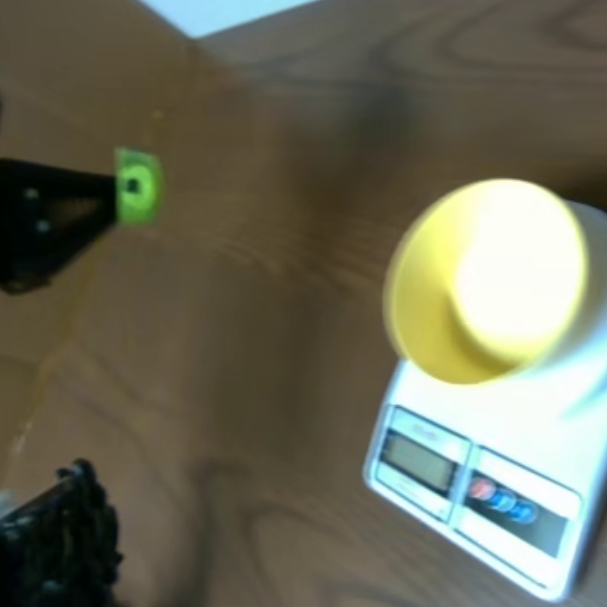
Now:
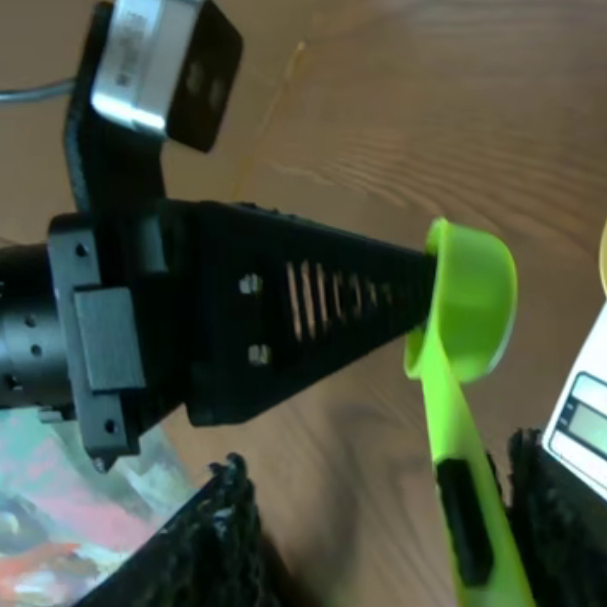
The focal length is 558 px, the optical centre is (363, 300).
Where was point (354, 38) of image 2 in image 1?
[205, 109]
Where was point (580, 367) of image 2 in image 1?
[394, 402]
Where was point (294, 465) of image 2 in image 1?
[153, 529]
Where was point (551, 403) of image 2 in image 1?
[377, 437]
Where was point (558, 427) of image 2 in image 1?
[380, 458]
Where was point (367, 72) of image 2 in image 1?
[217, 141]
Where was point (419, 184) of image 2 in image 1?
[263, 244]
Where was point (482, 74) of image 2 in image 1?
[314, 145]
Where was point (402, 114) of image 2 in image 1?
[248, 179]
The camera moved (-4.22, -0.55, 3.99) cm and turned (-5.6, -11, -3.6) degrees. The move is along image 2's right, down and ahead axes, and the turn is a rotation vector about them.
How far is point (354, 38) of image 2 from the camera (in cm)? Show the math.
Match in image 1: (205, 109)
Lens distortion: small
Corrected for the turn = (205, 109) rotated by (5.6, 11, 3.6) degrees = (326, 47)
Parallax in x = 326 - 354 = -28 px
Pixels from centre = 326 - 363 = -37 px
Depth = (focal length × move right - pixels from centre × move ahead) / parallax = (558 × (-4.22) - (-37) × 3.99) / (-28) = (-2354.76 - (-147.63)) / (-28) = -2207.13 / (-28) = 78.8 cm
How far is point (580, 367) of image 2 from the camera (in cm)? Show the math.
Match in image 1: (394, 402)
Lens distortion: small
Corrected for the turn = (394, 402) rotated by (5.6, 11, 3.6) degrees = (498, 354)
Parallax in x = 498 - 580 = -82 px
Pixels from centre = 498 - 363 = 135 px
Depth = (focal length × move right - pixels from centre × move ahead) / parallax = (558 × (-4.22) - 135 × 3.99) / (-82) = (-2354.76 - 538.65) / (-82) = -2893.41 / (-82) = 35.3 cm
